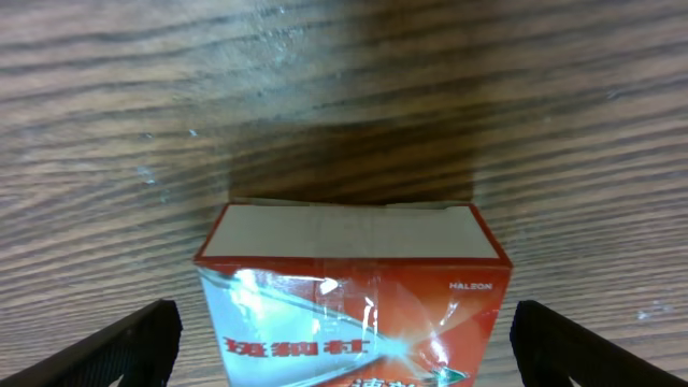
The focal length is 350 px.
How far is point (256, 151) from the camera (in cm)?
9.3
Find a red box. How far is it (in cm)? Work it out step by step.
Location: (355, 290)
Edge pixels: (205, 294), (503, 294)
Span in the image = 503 − 205 = 298 px
Real span ≈ 6.7 cm
Depth = focal length × real span ÷ span in the image = 350 × 6.7 ÷ 298 = 7.9 cm
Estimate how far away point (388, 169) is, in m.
0.094
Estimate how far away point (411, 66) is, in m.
0.080
